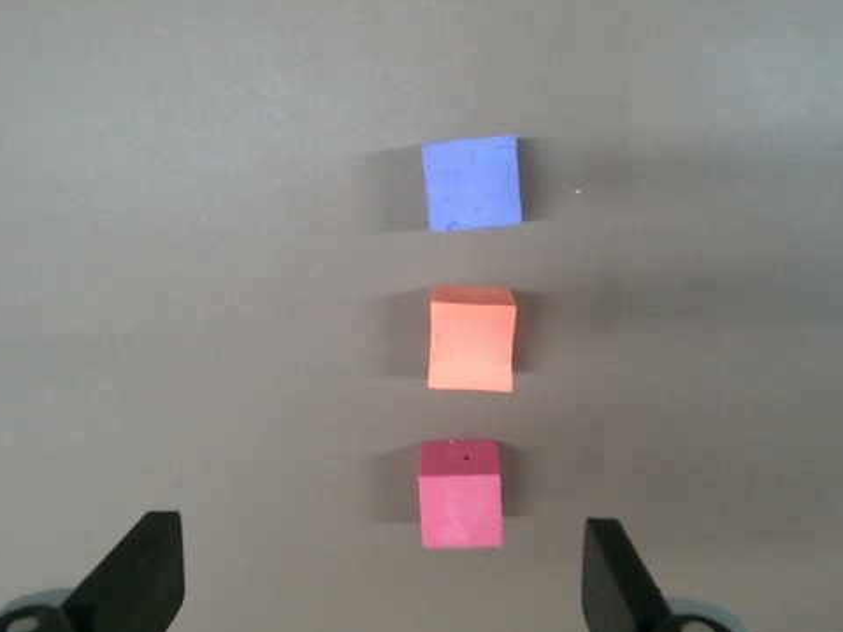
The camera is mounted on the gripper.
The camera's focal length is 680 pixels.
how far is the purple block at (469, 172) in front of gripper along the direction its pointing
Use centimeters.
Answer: ~29.2 centimeters
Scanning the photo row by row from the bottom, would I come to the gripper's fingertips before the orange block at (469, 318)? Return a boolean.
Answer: true
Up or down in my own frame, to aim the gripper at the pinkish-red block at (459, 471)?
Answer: down
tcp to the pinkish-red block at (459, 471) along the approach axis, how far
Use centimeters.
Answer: ~33.1 centimeters
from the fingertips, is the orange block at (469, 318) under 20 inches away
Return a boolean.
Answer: true
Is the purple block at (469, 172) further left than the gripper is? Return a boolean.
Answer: false
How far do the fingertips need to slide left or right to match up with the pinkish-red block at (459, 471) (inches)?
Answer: 1.3 inches to the right
